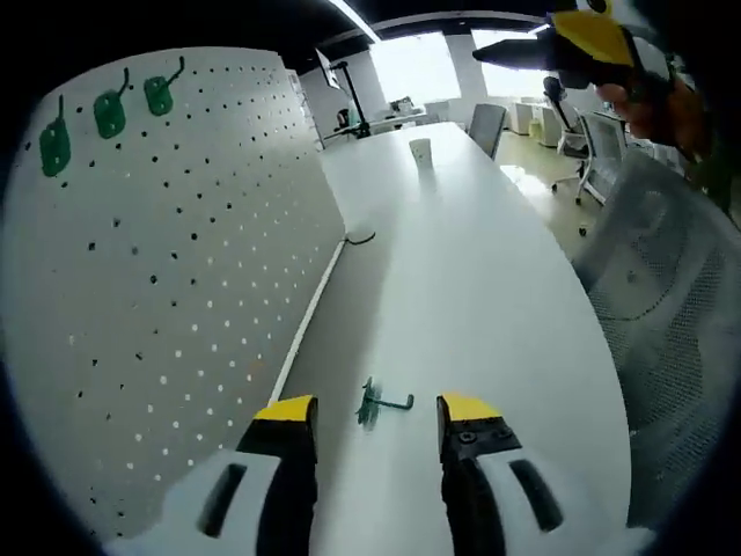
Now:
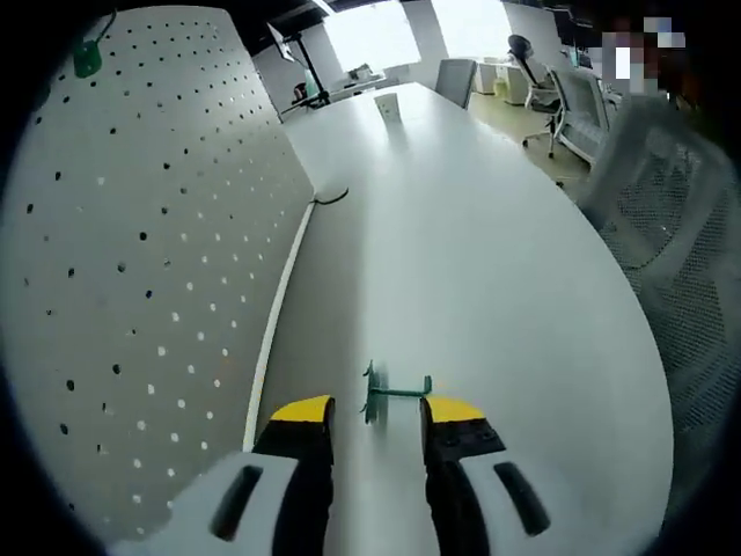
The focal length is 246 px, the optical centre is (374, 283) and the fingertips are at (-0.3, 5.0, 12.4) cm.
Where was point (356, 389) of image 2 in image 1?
[356, 398]
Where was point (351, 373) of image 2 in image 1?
[354, 386]
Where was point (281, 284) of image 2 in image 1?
[306, 317]
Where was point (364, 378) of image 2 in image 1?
[362, 389]
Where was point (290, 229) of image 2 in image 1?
[319, 266]
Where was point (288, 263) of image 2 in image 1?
[314, 298]
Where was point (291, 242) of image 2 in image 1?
[319, 278]
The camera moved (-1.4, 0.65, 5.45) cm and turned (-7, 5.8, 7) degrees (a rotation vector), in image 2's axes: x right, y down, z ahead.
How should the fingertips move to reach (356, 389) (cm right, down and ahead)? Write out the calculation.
In image 1: (356, 398)
Lens distortion: too large to triangulate
Depth by eye ≈ 16.6 cm
Right of the camera ≈ -1.3 cm
Down from the camera ≈ 7.7 cm
Offset = (right, down, depth) − fingertips = (-1.3, 7.7, 16.6) − (-0.3, 5.0, 12.4) = (-1.0, 2.7, 4.2) cm
If I closed now, would that point be between the fingertips? no
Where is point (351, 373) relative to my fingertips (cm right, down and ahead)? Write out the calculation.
In image 1: (354, 386)
Lens distortion: too large to triangulate
Depth by eye ≈ 17.5 cm
Right of the camera ≈ -1.8 cm
Down from the camera ≈ 6.8 cm
Offset = (right, down, depth) − fingertips = (-1.8, 6.8, 17.5) − (-0.3, 5.0, 12.4) = (-1.5, 1.8, 5.1) cm
If I closed now, would that point be between the fingertips? no
